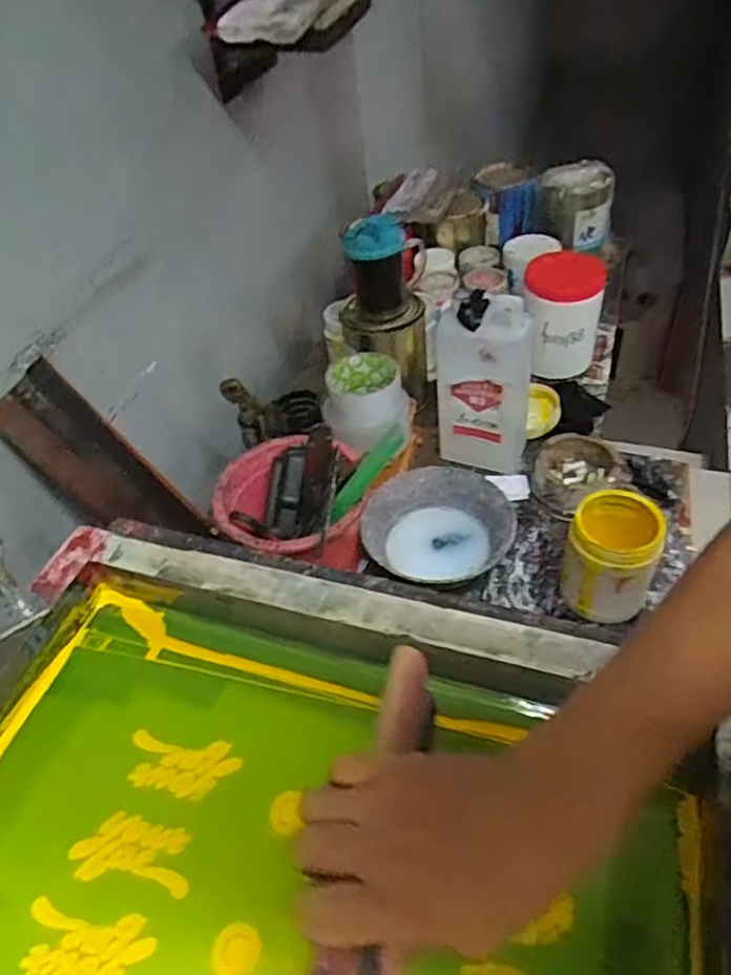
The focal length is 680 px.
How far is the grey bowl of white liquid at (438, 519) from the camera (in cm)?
73.6
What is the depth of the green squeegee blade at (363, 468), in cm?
59.4
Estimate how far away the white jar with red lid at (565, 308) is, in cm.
93.1
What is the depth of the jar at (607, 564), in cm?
65.6
